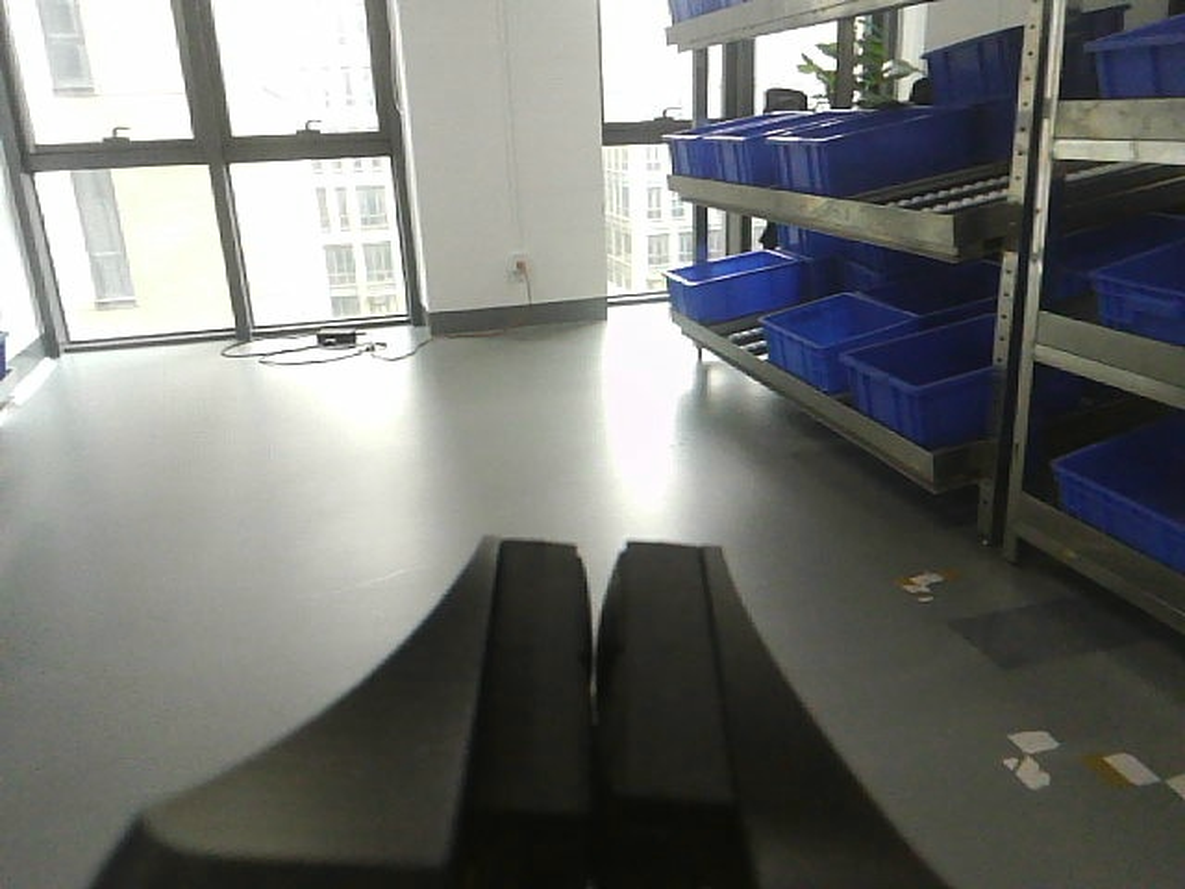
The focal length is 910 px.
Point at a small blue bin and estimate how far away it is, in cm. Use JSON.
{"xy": [923, 408], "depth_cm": 204.1}
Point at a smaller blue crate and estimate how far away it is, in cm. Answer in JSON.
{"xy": [804, 356], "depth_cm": 256.6}
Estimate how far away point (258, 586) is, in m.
2.020
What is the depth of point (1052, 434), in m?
2.102
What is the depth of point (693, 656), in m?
0.091
